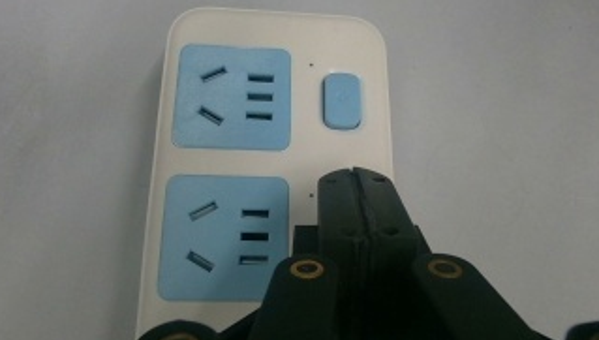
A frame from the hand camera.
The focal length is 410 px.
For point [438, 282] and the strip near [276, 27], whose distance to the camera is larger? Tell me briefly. The strip near [276, 27], by depth.
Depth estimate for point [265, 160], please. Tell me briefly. I'd estimate 0.122 meters.
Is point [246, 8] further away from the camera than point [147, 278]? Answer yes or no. Yes
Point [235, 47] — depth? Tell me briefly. It's 0.132 meters away.
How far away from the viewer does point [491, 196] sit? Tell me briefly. Maybe 0.154 meters.
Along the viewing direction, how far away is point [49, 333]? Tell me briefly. 0.134 meters.
